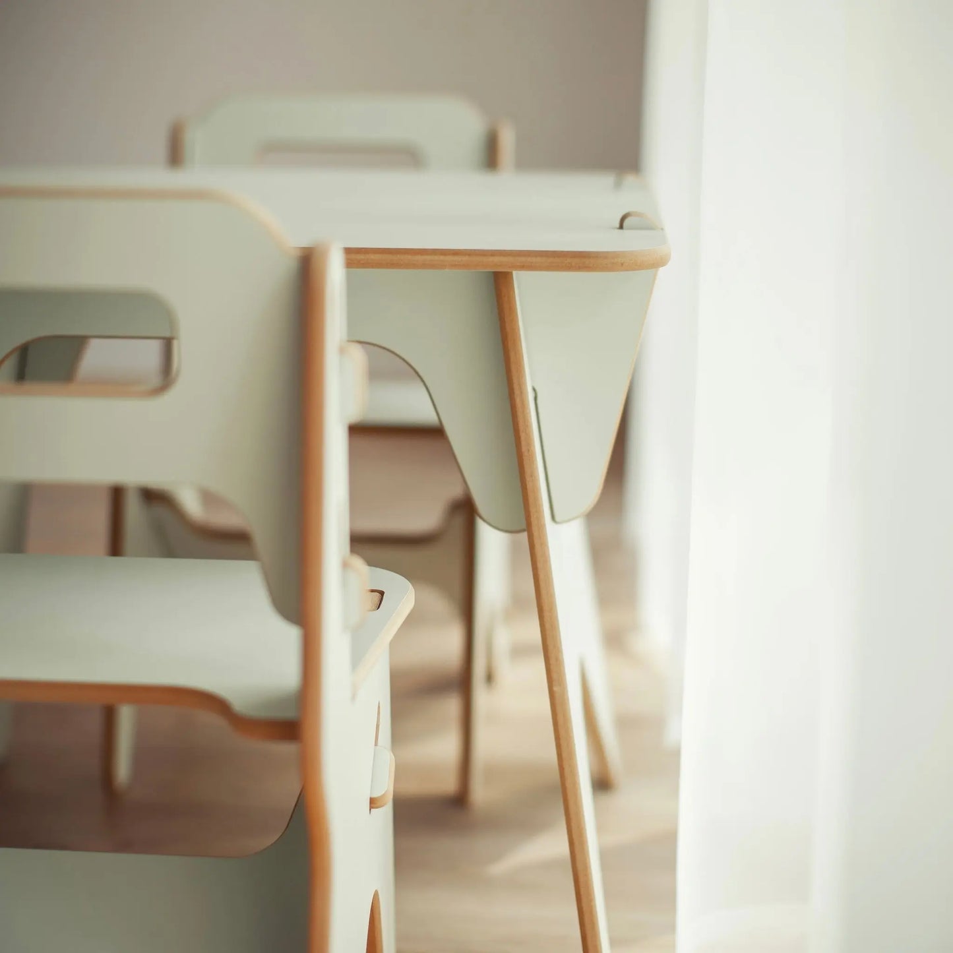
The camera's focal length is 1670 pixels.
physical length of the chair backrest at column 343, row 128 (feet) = 1
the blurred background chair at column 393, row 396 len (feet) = 2
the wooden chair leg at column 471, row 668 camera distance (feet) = 4
